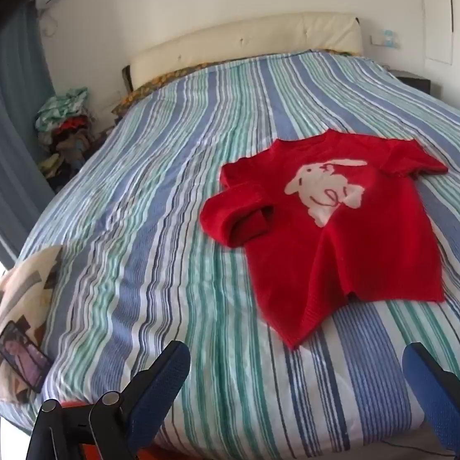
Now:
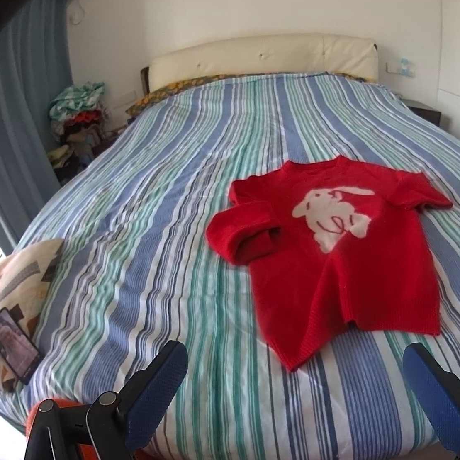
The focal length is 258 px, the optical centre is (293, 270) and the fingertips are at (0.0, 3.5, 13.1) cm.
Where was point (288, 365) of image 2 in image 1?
[289, 343]
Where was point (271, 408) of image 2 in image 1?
[275, 389]
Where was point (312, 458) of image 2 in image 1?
[321, 438]
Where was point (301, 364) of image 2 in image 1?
[302, 340]
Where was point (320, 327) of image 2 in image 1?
[320, 302]
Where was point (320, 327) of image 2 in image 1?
[319, 301]
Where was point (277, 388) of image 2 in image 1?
[280, 367]
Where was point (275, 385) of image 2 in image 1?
[278, 364]
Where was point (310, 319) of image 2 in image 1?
[309, 294]
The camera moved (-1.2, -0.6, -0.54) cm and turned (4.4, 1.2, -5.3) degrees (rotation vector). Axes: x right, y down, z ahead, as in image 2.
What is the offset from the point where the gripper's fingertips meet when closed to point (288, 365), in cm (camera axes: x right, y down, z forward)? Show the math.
In image 1: (289, 343)
Lens distortion: small
Without the rotation = (289, 343) rotated by (-4.4, -1.2, 5.3) degrees = (276, 364)
Shift in x = 276 − 288 = -12 px
Pixels from centre = 276 − 293 = -17 px
Depth = (focal length × move right − pixels from centre × move ahead) / shift = (258 × (-1.2) − (-17) × (-0.54)) / (-12) = (-309.6 − 9.18) / (-12) = -318.78 / (-12) = 26.6 cm
Right of the camera ≈ -0.6 cm
Down from the camera ≈ 10.2 cm
Offset = (right, down, depth) − fingertips = (-0.6, 10.2, 26.6) − (0.0, 3.5, 13.1) = (-0.6, 6.7, 13.5) cm
Is that point where the fingertips would close? no
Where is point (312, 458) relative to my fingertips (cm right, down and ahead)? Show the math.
In image 1: (321, 438)
Lens distortion: too large to triangulate
Depth by eye ≈ 20.9 cm
Right of the camera ≈ 1.9 cm
Down from the camera ≈ 19.0 cm
Offset = (right, down, depth) − fingertips = (1.9, 19.0, 20.9) − (0.0, 3.5, 13.1) = (1.9, 15.5, 7.8) cm
Is that point where the fingertips would close? no
